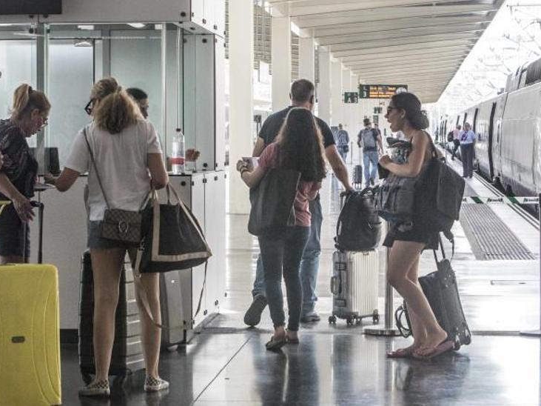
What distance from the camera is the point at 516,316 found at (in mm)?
10029

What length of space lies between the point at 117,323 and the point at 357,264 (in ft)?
8.81

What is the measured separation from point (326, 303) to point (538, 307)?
183cm

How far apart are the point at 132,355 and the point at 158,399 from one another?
705mm

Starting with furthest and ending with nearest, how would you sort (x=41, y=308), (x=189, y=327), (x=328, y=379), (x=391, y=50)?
(x=391, y=50), (x=189, y=327), (x=328, y=379), (x=41, y=308)

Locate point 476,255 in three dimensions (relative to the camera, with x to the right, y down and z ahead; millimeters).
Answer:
(2692, 683, 16132)

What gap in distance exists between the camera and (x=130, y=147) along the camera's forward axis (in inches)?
258

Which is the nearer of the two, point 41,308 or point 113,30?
point 41,308

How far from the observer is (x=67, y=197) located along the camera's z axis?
8.53 metres

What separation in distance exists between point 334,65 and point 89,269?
4243cm

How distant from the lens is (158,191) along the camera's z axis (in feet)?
26.4

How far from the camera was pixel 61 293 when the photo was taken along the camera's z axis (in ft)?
28.4

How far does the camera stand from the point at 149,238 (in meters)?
6.53

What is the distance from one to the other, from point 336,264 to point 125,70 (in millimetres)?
2207

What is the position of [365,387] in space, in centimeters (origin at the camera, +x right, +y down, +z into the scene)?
(55, 106, 707)

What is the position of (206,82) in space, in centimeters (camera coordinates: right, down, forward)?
(-49, -92, 945)

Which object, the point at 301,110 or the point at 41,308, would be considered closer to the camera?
the point at 41,308

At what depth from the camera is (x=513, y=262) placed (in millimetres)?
14844

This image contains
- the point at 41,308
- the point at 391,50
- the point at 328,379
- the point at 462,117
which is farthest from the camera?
the point at 462,117

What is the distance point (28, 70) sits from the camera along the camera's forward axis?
8.95 metres

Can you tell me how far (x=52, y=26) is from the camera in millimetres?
8847

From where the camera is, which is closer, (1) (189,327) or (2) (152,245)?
(2) (152,245)

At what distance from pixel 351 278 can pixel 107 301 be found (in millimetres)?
3296
